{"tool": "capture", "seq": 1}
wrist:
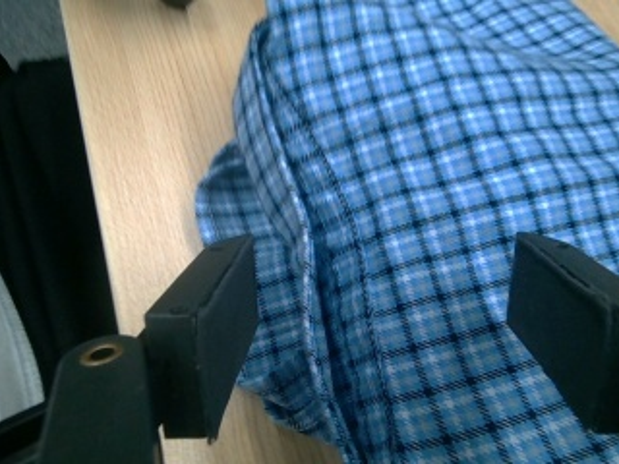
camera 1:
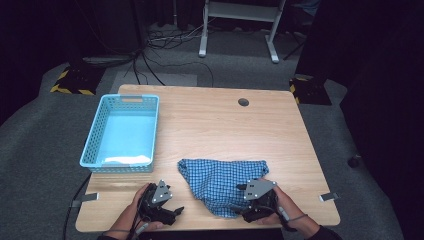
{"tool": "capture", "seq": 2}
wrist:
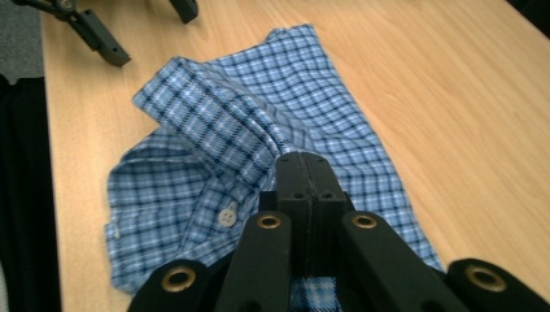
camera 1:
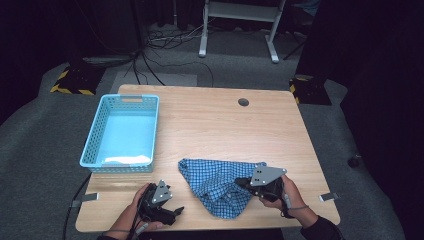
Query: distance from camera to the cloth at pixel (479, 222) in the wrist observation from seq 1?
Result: 4.8 inches
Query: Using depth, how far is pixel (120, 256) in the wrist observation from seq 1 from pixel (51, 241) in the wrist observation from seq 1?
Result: 3.6 inches
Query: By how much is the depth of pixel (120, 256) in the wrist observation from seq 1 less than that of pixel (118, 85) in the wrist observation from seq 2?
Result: 2.6 inches
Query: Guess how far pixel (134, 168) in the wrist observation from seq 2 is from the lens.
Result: 7.2 inches
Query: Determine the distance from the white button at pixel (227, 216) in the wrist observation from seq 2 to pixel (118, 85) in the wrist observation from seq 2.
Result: 5.4 inches
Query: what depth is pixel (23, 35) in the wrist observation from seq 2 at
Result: 34.6 inches
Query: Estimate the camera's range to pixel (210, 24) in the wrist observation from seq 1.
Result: 7.8 inches
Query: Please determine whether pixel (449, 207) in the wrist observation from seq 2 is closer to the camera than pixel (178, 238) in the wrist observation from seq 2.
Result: nope
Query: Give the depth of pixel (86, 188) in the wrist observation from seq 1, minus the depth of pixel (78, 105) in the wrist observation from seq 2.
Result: 1.3 inches
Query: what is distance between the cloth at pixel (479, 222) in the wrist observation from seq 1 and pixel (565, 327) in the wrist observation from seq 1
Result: 2.2 inches
